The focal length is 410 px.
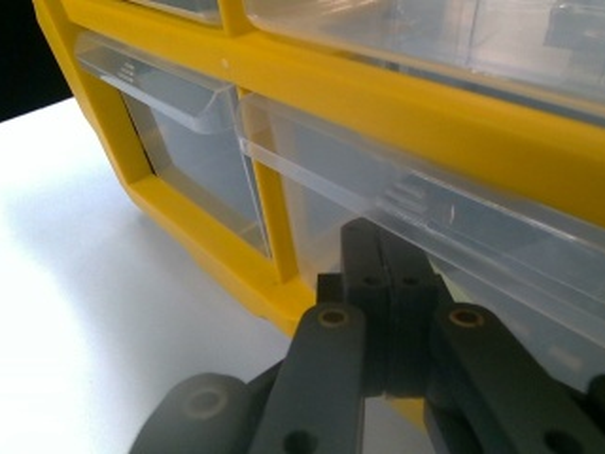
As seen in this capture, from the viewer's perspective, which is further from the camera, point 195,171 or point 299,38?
point 195,171

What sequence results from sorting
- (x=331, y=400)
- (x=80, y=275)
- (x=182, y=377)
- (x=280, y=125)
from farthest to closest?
(x=80, y=275) > (x=182, y=377) > (x=280, y=125) > (x=331, y=400)

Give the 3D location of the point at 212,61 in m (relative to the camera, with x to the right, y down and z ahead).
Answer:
(-0.024, -0.044, 0.112)

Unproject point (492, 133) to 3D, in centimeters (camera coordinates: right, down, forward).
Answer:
(3.1, -1.5, 6.4)

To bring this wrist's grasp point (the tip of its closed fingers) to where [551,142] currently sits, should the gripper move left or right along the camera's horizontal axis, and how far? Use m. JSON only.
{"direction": "right", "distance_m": 0.018}

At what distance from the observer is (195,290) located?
201 millimetres

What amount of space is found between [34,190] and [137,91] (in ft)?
0.604

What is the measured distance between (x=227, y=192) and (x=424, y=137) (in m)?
0.117

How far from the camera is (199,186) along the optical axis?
0.198m

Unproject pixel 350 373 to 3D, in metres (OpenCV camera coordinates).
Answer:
(0.007, 0.021, 0.058)

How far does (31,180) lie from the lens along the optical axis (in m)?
0.297

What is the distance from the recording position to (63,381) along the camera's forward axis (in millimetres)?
173

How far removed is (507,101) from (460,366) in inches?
1.81

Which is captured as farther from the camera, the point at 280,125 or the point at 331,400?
the point at 280,125

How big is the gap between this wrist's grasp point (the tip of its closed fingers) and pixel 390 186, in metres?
0.032

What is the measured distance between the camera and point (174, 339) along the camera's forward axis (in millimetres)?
181

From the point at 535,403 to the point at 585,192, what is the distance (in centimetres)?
3.1

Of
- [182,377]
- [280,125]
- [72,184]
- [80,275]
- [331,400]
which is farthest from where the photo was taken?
[72,184]

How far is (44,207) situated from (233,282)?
0.540 feet

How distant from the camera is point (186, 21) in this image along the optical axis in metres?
0.121

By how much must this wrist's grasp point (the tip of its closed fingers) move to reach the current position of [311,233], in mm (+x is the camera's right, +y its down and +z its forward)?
(-15, -6, 25)

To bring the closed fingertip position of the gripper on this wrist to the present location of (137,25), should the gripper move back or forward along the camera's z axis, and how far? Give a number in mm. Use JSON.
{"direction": "forward", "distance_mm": 23}

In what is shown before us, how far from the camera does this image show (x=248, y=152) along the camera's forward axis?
0.119 m

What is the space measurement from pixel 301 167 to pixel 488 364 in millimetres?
64

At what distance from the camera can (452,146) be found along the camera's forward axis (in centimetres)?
7.0

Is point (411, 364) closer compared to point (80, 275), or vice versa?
point (411, 364)

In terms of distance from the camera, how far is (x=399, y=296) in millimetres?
78
